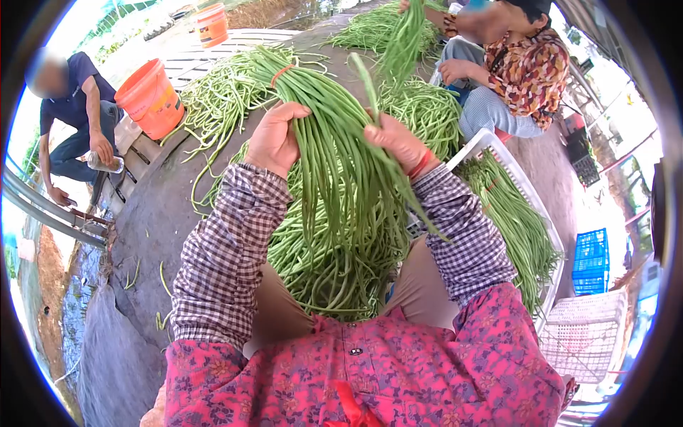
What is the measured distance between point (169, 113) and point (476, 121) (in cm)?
132.7

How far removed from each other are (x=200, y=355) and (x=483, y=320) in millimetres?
296

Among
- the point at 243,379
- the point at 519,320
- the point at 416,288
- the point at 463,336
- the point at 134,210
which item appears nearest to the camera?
the point at 243,379

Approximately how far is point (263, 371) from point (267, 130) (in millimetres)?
277

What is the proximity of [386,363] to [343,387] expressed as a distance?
62 millimetres

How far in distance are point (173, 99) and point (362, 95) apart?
98.5 cm

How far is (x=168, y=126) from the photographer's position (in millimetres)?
804

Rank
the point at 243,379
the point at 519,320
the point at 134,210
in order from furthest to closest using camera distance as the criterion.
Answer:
the point at 134,210 > the point at 519,320 > the point at 243,379

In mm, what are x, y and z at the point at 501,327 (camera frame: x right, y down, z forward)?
(180, 124, 159)

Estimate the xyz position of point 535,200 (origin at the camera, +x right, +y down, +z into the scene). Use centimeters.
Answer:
(71.7, -4.1, 53.7)

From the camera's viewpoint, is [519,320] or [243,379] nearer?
[243,379]

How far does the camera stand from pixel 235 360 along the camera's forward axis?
16.2 cm

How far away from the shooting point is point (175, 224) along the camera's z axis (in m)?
0.653

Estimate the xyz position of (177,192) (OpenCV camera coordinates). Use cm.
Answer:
(-61.9, -7.7, 68.9)

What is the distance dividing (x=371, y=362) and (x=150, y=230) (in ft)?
3.023

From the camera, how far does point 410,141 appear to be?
0.261m

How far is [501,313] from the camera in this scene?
0.575 ft

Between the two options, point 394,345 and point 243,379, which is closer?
point 243,379

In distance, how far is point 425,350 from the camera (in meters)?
0.203

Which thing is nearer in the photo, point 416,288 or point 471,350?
point 471,350

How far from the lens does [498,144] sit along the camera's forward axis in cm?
56.2

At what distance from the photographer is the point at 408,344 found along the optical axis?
0.222 meters

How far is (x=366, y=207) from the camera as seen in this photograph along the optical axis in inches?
13.27
